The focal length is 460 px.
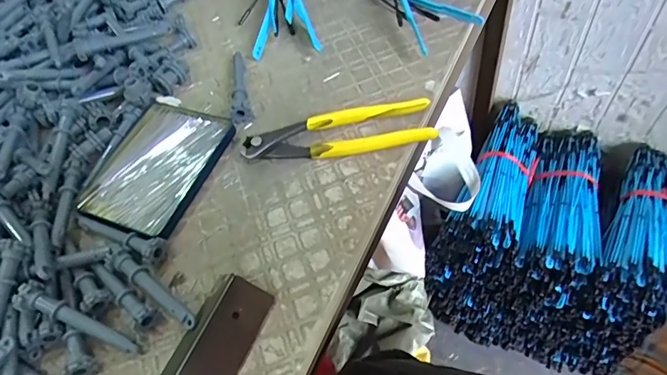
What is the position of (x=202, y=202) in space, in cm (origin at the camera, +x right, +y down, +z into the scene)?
(-11.2, 1.2, 39.4)

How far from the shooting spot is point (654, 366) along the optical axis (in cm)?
31.8

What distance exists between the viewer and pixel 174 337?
32.9cm

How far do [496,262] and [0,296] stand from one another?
2.218ft

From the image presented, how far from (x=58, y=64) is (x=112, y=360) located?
0.300 metres

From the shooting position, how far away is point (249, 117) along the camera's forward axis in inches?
17.22

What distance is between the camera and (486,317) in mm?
938

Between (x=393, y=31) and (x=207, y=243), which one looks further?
(x=393, y=31)

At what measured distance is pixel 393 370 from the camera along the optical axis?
472 mm

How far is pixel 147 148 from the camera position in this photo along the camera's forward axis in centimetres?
43.2

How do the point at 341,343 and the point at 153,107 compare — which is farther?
the point at 341,343

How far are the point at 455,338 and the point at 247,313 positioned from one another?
0.812m

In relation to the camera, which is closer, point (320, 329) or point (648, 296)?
point (320, 329)

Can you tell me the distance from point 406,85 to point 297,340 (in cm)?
24.9

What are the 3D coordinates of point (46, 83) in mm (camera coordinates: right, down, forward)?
(-284, -103, 459)

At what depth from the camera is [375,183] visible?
1.239 ft

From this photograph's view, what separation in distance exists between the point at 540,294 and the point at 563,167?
0.222 metres

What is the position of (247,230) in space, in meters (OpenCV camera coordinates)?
(-0.069, 0.035, 0.372)

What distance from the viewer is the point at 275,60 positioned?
482mm

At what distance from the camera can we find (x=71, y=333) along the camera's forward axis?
1.074 ft

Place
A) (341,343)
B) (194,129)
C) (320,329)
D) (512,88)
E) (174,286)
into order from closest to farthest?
(320,329)
(174,286)
(194,129)
(512,88)
(341,343)

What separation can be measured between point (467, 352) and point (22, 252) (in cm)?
90.1

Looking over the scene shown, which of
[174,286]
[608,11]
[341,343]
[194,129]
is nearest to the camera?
[174,286]
